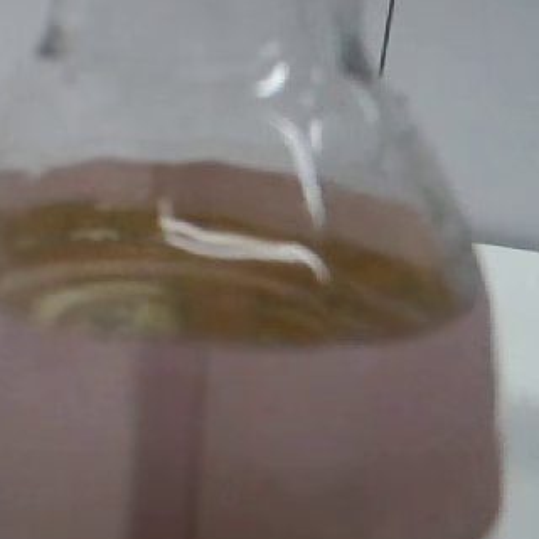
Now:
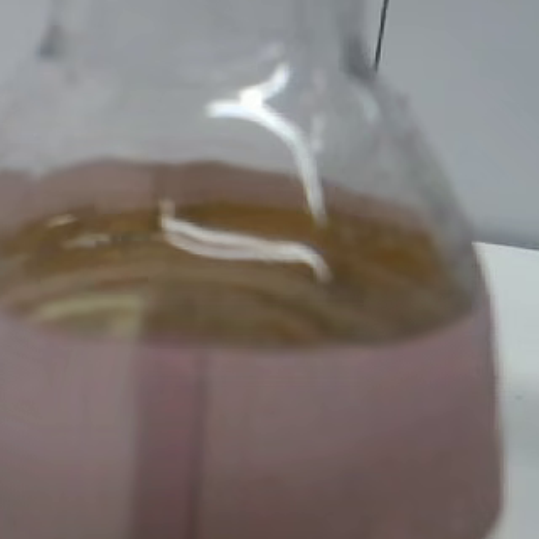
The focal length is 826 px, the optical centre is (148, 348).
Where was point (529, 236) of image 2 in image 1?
[530, 238]
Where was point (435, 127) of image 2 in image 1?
[436, 128]
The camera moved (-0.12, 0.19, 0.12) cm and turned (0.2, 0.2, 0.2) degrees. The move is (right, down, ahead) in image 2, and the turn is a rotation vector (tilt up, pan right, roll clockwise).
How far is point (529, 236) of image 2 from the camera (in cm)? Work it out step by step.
Match in image 1: (530, 238)
Lens distortion: small
Without the rotation = (530, 238) rotated by (-0.2, -0.2, -0.2) degrees = (526, 240)
Parallax in y = 240 − 236 = 4 px, too small to triangulate
Estimated depth ≈ 55.3 cm
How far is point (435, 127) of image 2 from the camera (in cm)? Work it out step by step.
Match in image 1: (436, 128)
Lens distortion: small
Without the rotation = (436, 128) rotated by (-0.2, -0.2, -0.2) degrees = (432, 130)
Parallax in x = 432 − 435 = -3 px, too small to triangulate
Estimated depth ≈ 54.8 cm
